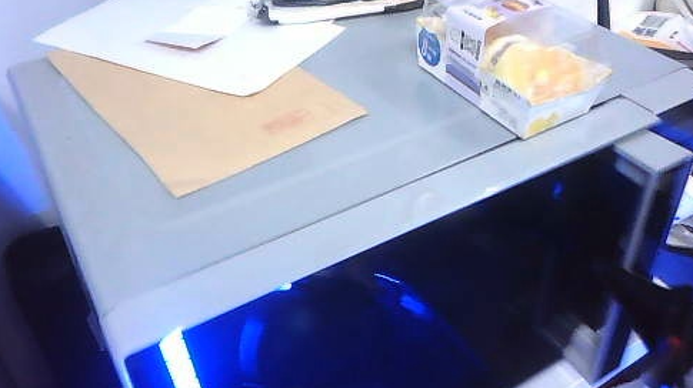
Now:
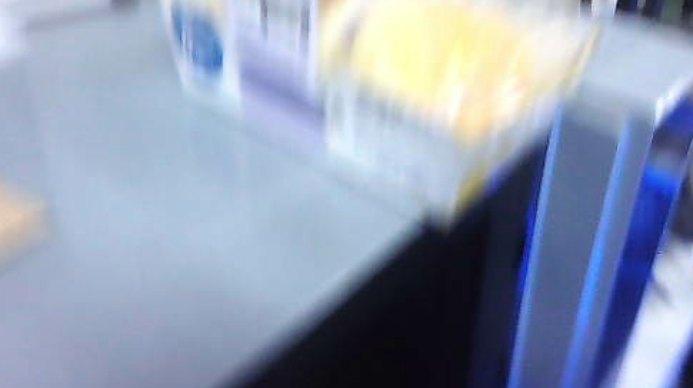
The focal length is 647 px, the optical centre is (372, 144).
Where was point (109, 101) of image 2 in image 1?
[386, 72]
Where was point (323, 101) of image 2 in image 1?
[480, 83]
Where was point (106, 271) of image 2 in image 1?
[390, 138]
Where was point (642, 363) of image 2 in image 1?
hidden
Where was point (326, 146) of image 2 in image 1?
[480, 104]
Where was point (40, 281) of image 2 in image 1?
[368, 137]
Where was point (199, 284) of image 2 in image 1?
[423, 147]
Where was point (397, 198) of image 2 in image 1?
[507, 130]
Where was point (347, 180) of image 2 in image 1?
[487, 120]
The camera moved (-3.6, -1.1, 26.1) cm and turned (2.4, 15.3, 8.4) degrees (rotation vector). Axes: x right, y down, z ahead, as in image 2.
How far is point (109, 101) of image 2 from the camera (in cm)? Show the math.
In image 1: (386, 72)
Lens distortion: small
With the camera's turn undone = (386, 72) rotated by (-2.4, -15.3, -8.4) degrees = (202, 109)
Shift in x = 202 - 109 = 93 px
Pixels from centre = 202 - 372 = -170 px
Depth = (focal length * move right - pixels from centre * move ahead) / shift = (647 * (-3.6) - (-170) * 26.1) / 93 = (-2329.2 - (-4437)) / 93 = 2107.8 / 93 = 22.7 cm
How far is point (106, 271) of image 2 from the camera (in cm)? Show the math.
In image 1: (390, 138)
Lens distortion: small
With the camera's turn undone = (390, 138) rotated by (-2.4, -15.3, -8.4) degrees = (216, 176)
Shift in x = 216 - 106 = 110 px
Pixels from centre = 216 - 372 = -156 px
Depth = (focal length * move right - pixels from centre * move ahead) / shift = (647 * (-3.6) - (-156) * 26.1) / 110 = (-2329.2 - (-4071.6)) / 110 = 1742.4 / 110 = 15.8 cm
